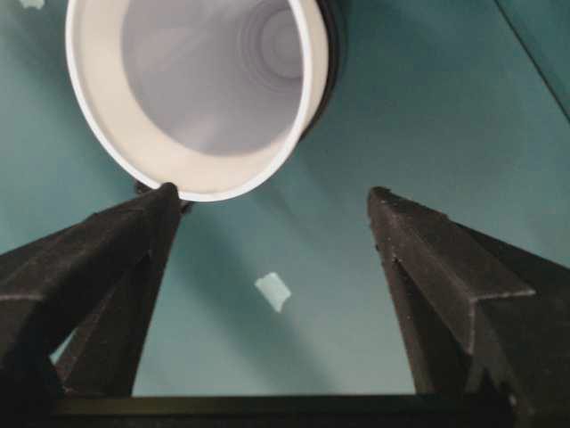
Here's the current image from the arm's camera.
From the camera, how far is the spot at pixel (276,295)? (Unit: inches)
approximately 11.2 inches

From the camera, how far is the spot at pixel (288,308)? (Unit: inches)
approximately 11.3 inches

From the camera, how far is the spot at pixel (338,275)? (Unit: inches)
approximately 11.0 inches

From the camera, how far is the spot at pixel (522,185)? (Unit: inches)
approximately 10.2 inches

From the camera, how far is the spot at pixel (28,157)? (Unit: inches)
approximately 10.4 inches

